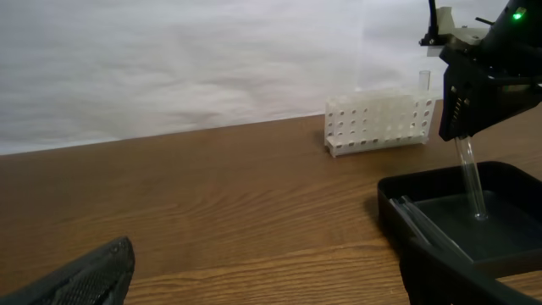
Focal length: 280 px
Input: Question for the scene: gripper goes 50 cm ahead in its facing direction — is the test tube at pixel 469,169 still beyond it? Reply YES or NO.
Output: NO
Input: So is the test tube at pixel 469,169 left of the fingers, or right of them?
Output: right
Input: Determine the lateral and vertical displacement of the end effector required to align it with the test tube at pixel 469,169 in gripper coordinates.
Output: right by 23.8 cm, then down by 8.7 cm
